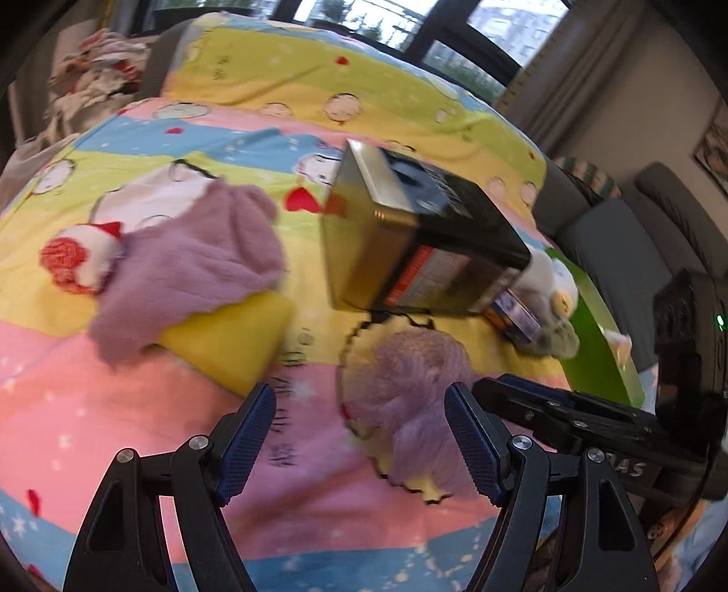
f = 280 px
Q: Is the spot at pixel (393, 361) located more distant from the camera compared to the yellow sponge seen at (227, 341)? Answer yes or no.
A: yes
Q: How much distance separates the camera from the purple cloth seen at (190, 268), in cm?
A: 13.8
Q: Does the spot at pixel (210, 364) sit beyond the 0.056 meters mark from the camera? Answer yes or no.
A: yes
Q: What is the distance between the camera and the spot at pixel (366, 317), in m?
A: 0.217
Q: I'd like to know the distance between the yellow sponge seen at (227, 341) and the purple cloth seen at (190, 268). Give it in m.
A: 0.050
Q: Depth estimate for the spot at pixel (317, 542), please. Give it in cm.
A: 10.6
